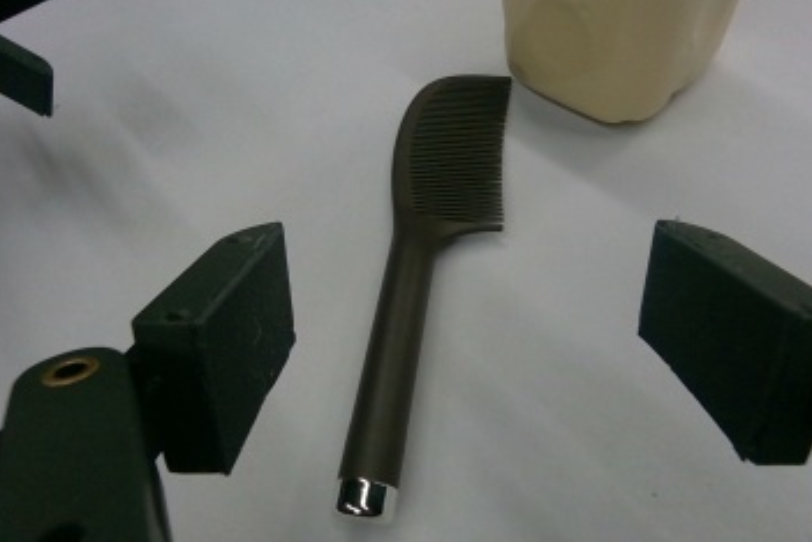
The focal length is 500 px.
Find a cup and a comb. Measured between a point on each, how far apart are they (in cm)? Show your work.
Cup: pixel (618, 42), depth ≈ 19.8 cm
Comb: pixel (422, 274), depth ≈ 19.0 cm
Gap across the image ≈ 12.0 cm
Depth gap = 19.8 - 19.0 = 0.8 cm
Distance = √(gap across the image² + depth gap²) = √(12.0² + 0.8²) = 12.0 cm
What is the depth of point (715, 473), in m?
0.150
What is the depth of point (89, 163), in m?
0.279
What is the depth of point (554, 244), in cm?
20.5
